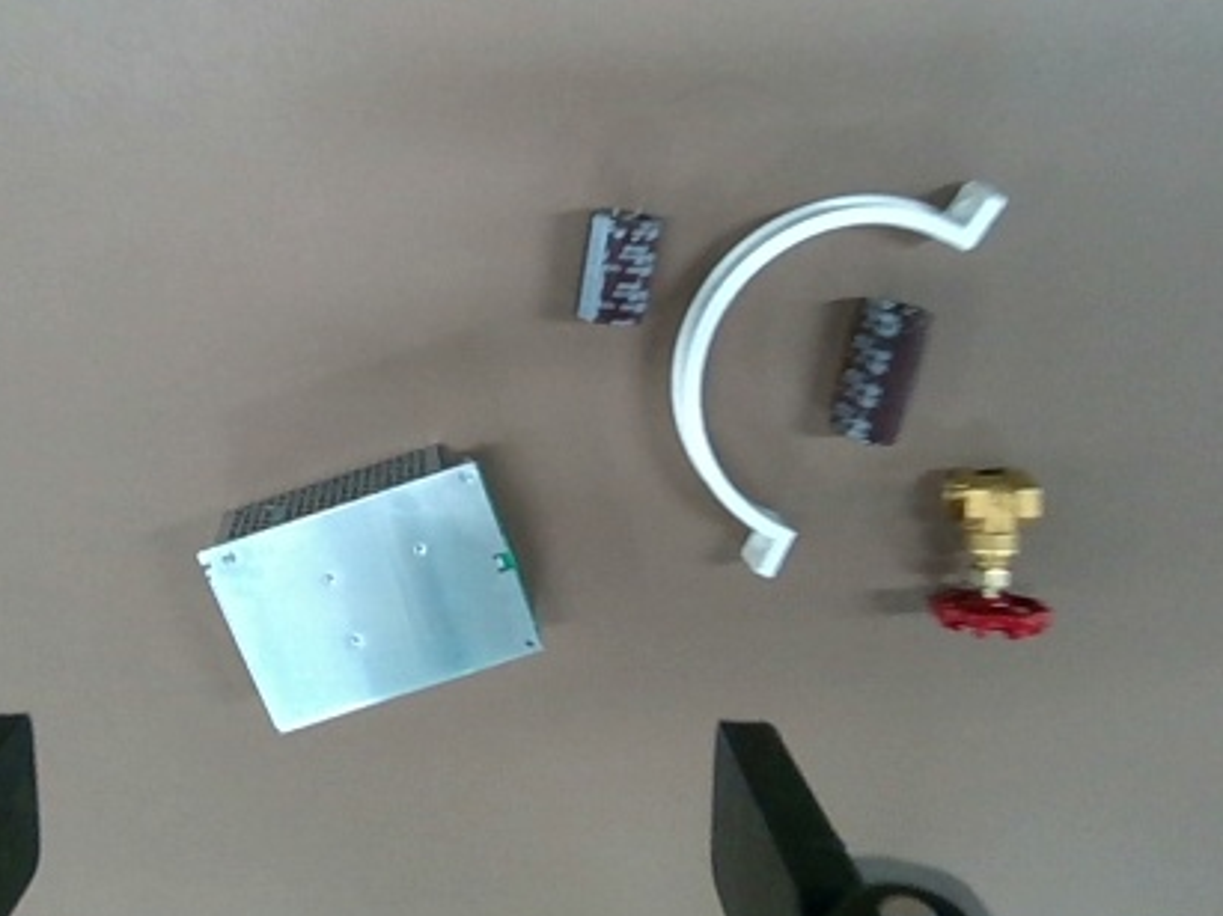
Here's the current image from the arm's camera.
**Scanning this image right to left, as in Arabic, would you reach the white C-shaped strip before or after the centre?**
before

**In a selfie-style mirrored version of this photo, is the dark brown cylindrical capacitor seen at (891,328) on the right side?**
no

